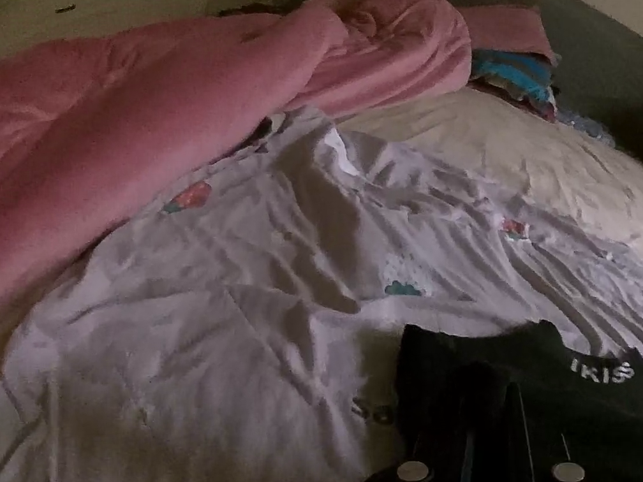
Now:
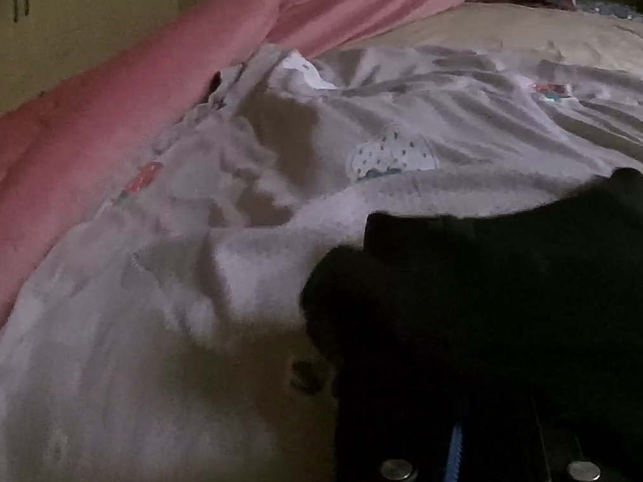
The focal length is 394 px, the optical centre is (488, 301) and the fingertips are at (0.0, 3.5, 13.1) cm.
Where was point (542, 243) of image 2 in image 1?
[490, 358]
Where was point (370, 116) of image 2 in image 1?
[395, 234]
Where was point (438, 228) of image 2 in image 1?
[436, 339]
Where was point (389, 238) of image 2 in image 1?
[413, 340]
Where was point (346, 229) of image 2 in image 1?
[384, 324]
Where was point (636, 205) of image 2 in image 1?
[546, 347]
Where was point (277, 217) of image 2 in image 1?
[344, 304]
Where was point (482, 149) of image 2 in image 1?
[462, 282]
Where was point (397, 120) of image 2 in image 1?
[412, 242]
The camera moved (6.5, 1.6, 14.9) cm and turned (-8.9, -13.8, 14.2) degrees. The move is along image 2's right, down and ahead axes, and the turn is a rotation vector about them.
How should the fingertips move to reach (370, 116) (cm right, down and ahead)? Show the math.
In image 1: (395, 234)
Lens distortion: too large to triangulate
Depth ≈ 26.6 cm
Right of the camera ≈ -8.9 cm
Down from the camera ≈ -14.1 cm
From the fingertips = (right, down, depth) - fingertips = (-8.9, -14.1, 26.6) - (0.0, 3.5, 13.1) = (-8.9, -17.6, 13.5) cm
Is that point where the fingertips would close? no
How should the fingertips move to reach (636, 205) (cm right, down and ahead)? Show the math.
In image 1: (546, 347)
Lens distortion: too large to triangulate
Depth ≈ 21.2 cm
Right of the camera ≈ 8.6 cm
Down from the camera ≈ -5.6 cm
From the fingertips = (right, down, depth) - fingertips = (8.6, -5.6, 21.2) - (0.0, 3.5, 13.1) = (8.6, -9.1, 8.1) cm
Is that point where the fingertips would close? no
